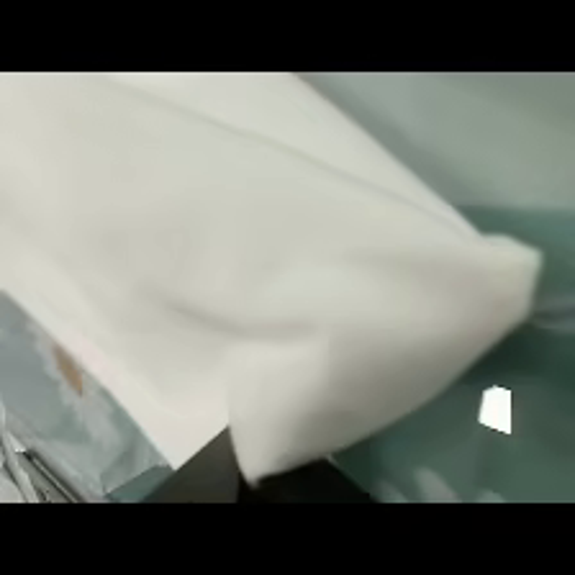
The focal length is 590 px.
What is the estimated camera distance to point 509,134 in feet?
0.358

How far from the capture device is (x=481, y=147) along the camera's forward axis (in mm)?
114

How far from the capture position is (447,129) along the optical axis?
118mm

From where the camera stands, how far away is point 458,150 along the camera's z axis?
0.389ft

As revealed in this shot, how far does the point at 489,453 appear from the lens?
0.149 meters
